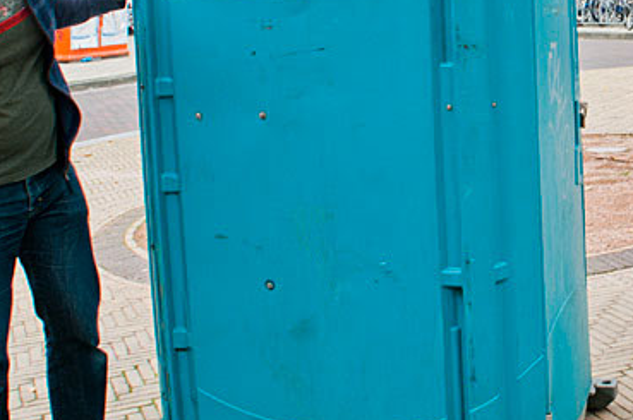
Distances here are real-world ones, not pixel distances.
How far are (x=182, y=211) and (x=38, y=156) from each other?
1.39 feet

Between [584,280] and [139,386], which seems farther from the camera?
[139,386]

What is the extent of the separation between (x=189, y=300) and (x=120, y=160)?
27.9ft

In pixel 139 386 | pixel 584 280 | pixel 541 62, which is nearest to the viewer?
pixel 541 62

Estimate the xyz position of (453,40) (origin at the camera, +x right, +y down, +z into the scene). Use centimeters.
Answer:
(36, -45, 339)

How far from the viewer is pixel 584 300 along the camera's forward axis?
14.3ft

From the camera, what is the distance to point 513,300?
3.58 m

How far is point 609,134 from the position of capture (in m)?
11.5

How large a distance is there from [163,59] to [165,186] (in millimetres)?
358

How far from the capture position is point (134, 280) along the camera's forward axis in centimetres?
727

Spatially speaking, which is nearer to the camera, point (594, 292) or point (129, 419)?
point (129, 419)

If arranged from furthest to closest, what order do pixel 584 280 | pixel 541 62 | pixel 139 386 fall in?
pixel 139 386, pixel 584 280, pixel 541 62

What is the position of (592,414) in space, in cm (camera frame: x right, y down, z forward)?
(98, 72, 461)

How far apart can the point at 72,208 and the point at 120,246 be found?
4429mm

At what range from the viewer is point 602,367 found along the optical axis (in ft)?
16.8

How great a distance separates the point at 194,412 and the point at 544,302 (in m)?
1.06

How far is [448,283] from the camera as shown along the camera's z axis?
3.51m

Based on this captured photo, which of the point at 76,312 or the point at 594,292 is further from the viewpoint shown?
the point at 594,292

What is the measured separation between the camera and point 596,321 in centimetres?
581

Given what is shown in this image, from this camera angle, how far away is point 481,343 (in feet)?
11.6

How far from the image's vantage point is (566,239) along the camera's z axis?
4.02 m

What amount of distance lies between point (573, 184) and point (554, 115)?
43 cm

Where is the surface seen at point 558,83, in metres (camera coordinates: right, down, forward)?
(0.74, -0.39, 3.91)
